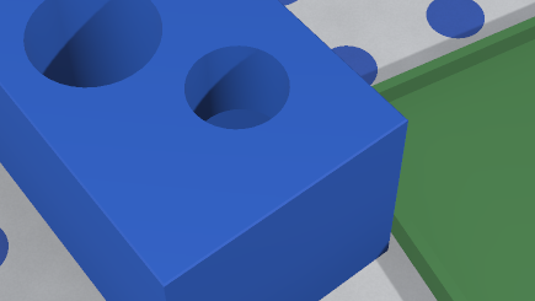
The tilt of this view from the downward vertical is 34°.
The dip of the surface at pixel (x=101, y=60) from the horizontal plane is 90°.
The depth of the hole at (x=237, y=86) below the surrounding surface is 0.030 meters.
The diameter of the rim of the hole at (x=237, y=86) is 0.029 meters.
